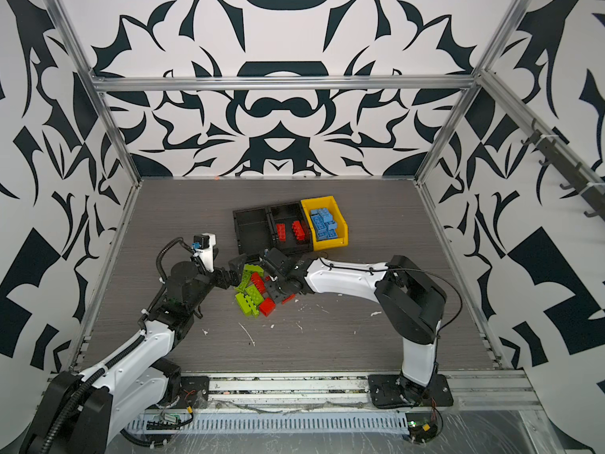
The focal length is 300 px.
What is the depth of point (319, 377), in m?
0.79
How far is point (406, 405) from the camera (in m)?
0.73
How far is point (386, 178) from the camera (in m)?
1.28
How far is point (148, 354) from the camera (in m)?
0.54
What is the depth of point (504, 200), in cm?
85.5
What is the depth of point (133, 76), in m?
0.96
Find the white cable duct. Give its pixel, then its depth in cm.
(231, 423), 71.6 cm
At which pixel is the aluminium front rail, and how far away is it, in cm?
(210, 391), 76.5 cm
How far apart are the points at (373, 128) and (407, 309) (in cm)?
80.5
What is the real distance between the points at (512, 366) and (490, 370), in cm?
9.0
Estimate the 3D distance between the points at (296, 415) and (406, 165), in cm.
99.8
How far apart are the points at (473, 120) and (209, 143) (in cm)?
92.3
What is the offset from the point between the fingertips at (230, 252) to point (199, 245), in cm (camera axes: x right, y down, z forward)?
-6.0, -3.5, -12.1
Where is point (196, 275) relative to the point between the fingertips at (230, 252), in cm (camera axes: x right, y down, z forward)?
-5.1, 2.2, -19.3
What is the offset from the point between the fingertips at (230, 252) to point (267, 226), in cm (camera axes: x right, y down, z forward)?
10.4, -6.5, 16.9
